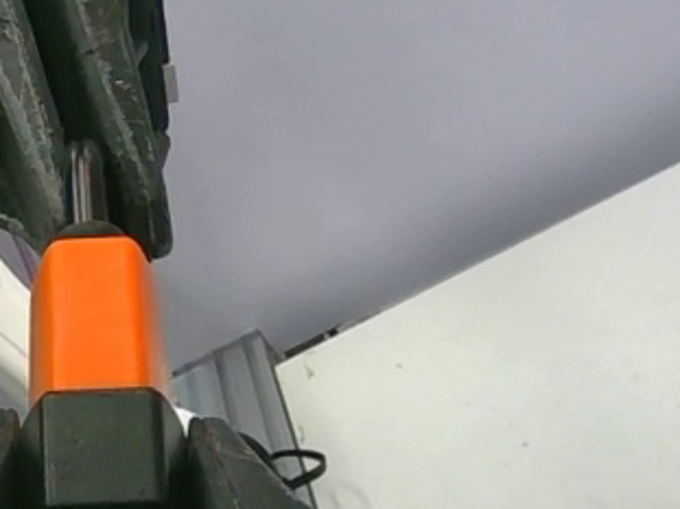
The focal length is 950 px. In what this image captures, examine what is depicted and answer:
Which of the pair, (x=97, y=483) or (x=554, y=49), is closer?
(x=97, y=483)

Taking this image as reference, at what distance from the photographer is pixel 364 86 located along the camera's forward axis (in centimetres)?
77.5

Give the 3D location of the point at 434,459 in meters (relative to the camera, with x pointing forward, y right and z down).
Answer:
(0.689, 0.063, 0.144)

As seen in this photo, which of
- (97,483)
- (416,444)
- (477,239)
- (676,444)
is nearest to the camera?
(97,483)

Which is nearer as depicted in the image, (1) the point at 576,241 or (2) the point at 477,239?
(1) the point at 576,241

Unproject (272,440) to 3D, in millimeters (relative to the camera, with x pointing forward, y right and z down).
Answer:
(755, -54, 147)

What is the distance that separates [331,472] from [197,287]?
21.2 cm

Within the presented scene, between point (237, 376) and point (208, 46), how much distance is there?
28.6 cm

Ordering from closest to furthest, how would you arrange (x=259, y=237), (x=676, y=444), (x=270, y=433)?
1. (x=676, y=444)
2. (x=270, y=433)
3. (x=259, y=237)

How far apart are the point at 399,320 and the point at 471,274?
7.0cm

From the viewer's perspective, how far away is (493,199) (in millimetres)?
860

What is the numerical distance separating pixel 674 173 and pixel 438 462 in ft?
1.017

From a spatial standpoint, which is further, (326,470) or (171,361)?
(171,361)

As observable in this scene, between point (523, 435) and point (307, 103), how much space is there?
29.9 centimetres

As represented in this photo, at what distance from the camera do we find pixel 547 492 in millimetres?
633

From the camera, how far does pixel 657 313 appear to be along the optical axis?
0.714 meters

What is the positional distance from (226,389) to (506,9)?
377mm

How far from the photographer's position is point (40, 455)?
111 mm

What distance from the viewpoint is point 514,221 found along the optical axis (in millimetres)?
878

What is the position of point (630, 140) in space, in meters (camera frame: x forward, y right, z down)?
(0.864, 0.232, -0.092)

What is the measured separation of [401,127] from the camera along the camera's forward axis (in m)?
0.803

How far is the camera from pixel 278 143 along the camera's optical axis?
0.780 meters

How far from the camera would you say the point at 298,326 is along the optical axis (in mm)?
879
